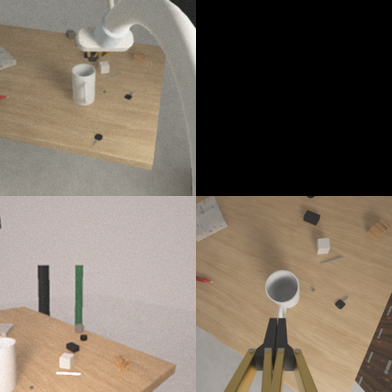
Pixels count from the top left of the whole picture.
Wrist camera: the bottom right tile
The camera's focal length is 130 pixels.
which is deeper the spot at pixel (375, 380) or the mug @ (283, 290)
The spot at pixel (375, 380) lies farther out.
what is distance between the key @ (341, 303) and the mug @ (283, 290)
Around 16.8 centimetres, point to point.
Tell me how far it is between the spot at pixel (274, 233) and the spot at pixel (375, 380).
84.5 centimetres or so.
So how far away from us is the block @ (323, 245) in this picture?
I'd estimate 36.6 centimetres.
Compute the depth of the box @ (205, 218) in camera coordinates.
It's roughly 42.1 centimetres from the lens.
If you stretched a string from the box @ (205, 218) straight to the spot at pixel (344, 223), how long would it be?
Just about 47.4 centimetres.
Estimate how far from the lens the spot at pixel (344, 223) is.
Depth: 41.1 centimetres.
